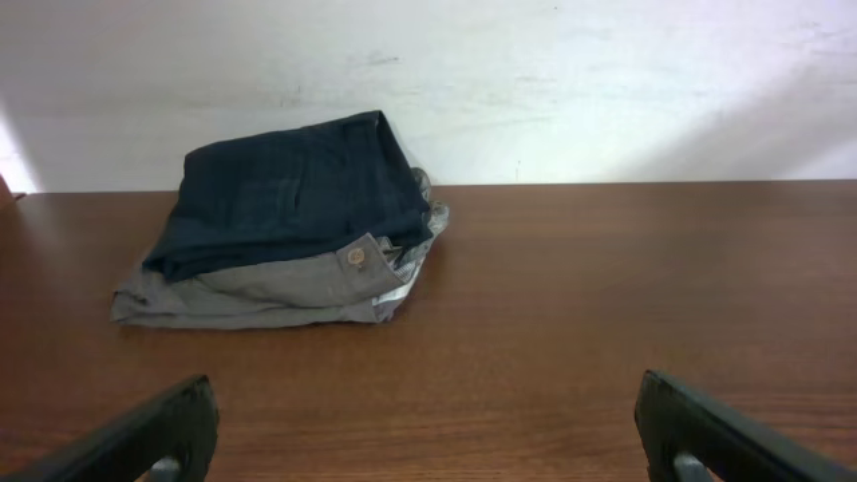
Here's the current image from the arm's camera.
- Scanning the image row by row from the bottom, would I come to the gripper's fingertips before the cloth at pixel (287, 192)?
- Yes.
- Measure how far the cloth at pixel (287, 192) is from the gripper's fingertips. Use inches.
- From the end effector fingertips to the cloth at pixel (287, 192) it is 15.1 inches.
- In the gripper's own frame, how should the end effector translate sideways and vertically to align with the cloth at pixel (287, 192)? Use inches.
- The in-plane displacement from the gripper axis to the cloth at pixel (287, 192) amounts to 5.7 inches left and 3.0 inches down.
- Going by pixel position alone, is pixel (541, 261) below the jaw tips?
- No.
